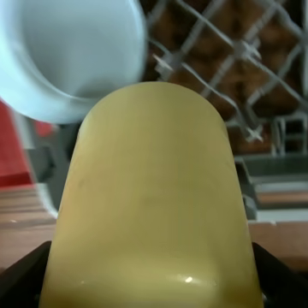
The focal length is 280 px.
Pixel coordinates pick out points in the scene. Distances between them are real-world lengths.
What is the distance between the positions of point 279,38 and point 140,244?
0.23m

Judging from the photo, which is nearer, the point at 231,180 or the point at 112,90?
the point at 231,180

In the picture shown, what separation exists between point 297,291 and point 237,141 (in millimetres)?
215

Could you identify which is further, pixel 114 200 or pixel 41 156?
pixel 41 156

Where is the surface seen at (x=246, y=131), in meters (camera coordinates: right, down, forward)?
(0.084, -0.020, 0.252)

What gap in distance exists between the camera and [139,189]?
0.07m

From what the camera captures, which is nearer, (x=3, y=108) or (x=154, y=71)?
(x=154, y=71)

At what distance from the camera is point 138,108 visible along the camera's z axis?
91 mm

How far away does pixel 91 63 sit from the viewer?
172mm

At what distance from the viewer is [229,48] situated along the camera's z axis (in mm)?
243

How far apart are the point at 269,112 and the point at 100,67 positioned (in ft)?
0.52

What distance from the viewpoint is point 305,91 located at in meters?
0.24

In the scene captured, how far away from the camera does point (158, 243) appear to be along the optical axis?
2.52 inches

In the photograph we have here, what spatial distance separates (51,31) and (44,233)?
296 millimetres

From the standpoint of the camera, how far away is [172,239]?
0.07 metres

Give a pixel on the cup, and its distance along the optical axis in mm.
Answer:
[152,188], 72 mm

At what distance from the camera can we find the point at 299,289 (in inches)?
2.47

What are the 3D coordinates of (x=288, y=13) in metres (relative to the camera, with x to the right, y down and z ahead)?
(0.107, -0.112, 0.221)
